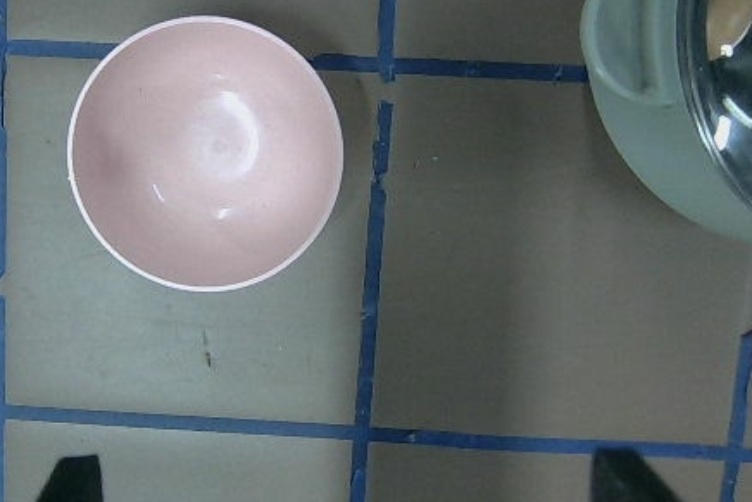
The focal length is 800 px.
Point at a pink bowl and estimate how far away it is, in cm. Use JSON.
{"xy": [207, 142], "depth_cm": 48.6}
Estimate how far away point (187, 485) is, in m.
0.53
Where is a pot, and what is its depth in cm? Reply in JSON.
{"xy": [706, 4], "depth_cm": 35.2}
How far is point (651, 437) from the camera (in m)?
0.51
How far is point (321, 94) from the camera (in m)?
0.42
